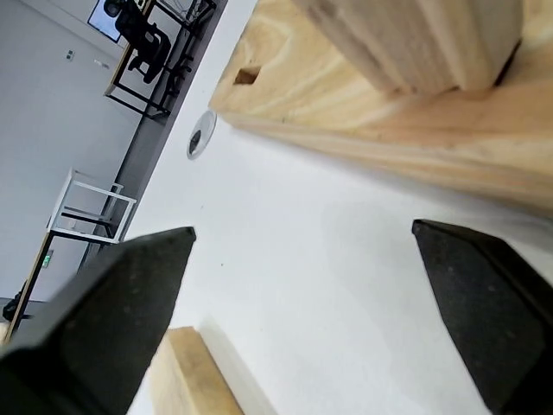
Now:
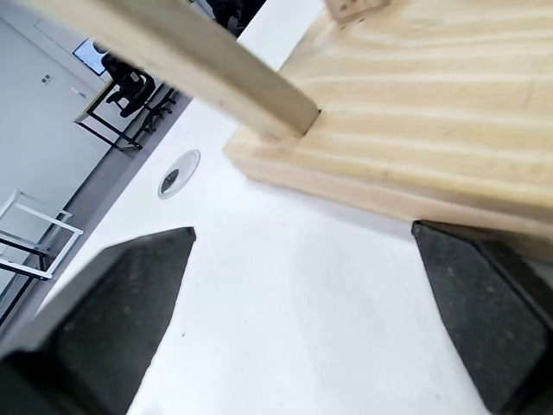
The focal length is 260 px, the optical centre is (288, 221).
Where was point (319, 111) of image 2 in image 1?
moved
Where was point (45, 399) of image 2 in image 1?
on the gripper
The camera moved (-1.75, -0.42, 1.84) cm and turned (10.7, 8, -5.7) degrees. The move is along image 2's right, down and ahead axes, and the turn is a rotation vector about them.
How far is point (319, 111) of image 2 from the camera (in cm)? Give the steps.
Match in image 1: it moved, so can't triangulate
Depth ≈ 13.9 cm
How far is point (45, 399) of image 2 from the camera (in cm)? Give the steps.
Match in image 1: it moves with the camera, so can't triangulate
Depth ≈ 4.5 cm
